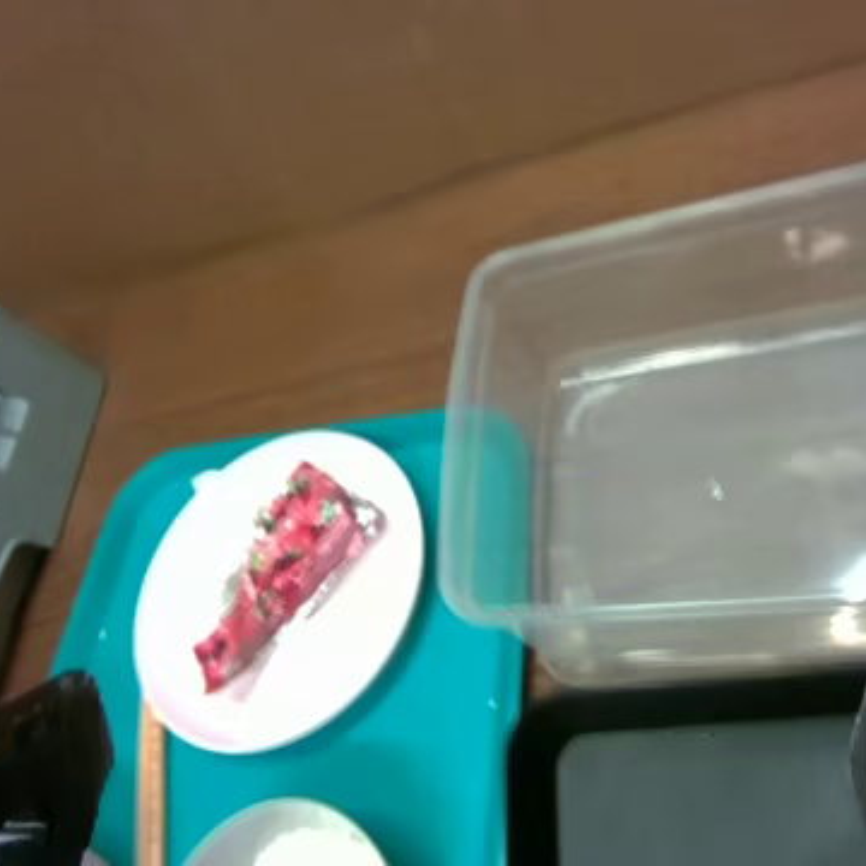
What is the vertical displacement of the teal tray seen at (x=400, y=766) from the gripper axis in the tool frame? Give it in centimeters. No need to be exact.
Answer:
down by 23
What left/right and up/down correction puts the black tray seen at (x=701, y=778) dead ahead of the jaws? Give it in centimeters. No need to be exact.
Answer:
right by 9 / down by 20
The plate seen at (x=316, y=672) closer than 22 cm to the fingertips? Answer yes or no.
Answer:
No
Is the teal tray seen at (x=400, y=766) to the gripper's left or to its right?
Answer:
left
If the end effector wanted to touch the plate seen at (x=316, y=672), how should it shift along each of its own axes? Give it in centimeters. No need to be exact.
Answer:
left by 9 / down by 22 / forward by 25
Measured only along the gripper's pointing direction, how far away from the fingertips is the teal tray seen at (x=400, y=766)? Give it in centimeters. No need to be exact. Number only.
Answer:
20
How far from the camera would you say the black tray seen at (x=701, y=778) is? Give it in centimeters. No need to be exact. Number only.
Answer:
32
